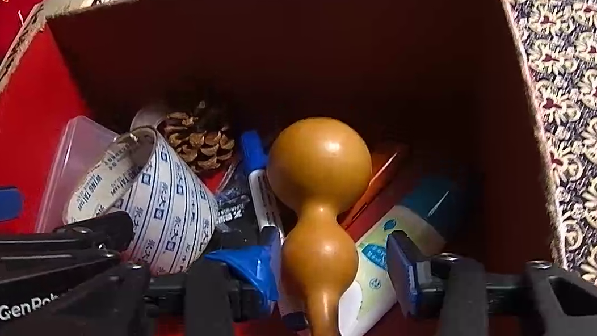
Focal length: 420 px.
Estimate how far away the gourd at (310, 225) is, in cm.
22.0
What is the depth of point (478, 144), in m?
0.243
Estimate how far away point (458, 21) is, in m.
0.211
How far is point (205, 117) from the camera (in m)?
0.271
